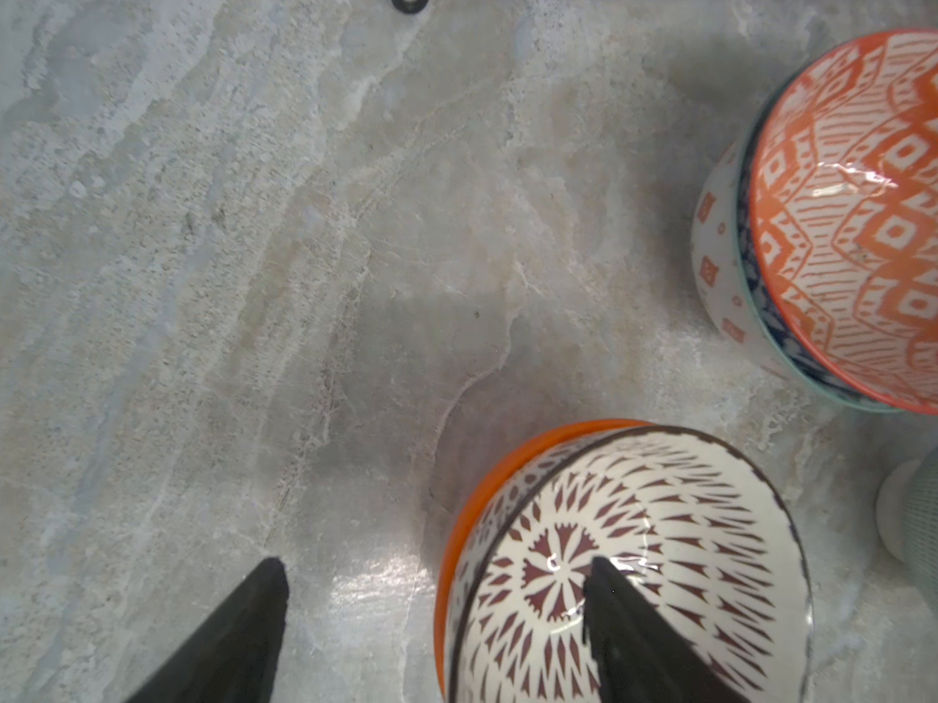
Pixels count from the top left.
My fingers need to get to the bowl at column 893, row 194. Left or right, up or down, forward or back, by how much each? 18.1 centimetres to the right, 6.2 centimetres up and 10.9 centimetres forward
